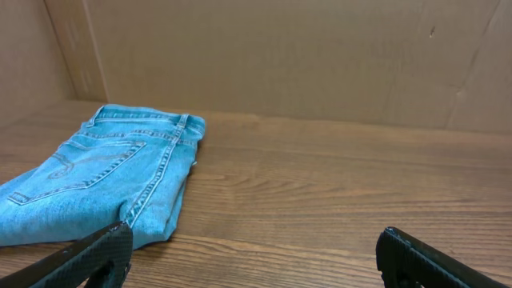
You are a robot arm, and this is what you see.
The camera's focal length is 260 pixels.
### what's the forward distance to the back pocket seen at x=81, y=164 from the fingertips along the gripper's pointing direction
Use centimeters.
21 centimeters

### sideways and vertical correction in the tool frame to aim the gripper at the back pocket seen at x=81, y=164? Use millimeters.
left: 223 millimeters and down: 95 millimeters

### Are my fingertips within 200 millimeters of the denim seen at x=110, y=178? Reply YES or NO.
NO

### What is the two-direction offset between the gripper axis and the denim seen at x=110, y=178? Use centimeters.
left: 17 centimeters and down: 10 centimeters

